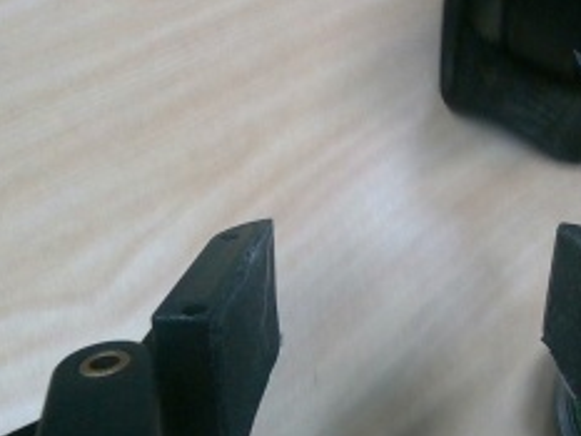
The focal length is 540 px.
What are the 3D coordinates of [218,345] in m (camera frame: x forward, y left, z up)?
(0.074, 0.009, -0.017)

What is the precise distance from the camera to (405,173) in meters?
0.17

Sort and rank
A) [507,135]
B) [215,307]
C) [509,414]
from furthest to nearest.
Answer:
[507,135] > [509,414] > [215,307]

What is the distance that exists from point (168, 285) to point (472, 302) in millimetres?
85

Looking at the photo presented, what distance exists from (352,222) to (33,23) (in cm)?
15.1

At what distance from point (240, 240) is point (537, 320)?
88mm

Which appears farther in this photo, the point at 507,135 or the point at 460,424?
the point at 507,135

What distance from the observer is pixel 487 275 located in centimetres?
14.6

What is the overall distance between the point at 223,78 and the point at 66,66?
0.06m

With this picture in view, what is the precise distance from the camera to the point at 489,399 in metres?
0.13

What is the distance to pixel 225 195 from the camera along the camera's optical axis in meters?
0.17

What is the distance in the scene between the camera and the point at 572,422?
0.380 ft

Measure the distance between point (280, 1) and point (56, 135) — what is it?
0.316 feet

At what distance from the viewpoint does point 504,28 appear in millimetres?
136

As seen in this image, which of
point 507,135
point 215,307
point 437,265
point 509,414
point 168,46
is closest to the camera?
point 215,307

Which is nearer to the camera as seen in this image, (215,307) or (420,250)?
(215,307)

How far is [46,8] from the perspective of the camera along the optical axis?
22.7 centimetres

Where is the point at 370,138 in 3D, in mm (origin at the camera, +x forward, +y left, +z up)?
(176, -26, 26)

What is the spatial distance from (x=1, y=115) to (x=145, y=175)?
0.06 m

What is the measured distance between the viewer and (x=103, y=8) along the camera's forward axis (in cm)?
22.4

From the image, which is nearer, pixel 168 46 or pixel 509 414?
pixel 509 414

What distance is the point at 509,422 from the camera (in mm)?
125

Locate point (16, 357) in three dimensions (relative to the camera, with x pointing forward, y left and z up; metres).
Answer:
(0.151, 0.071, -0.037)
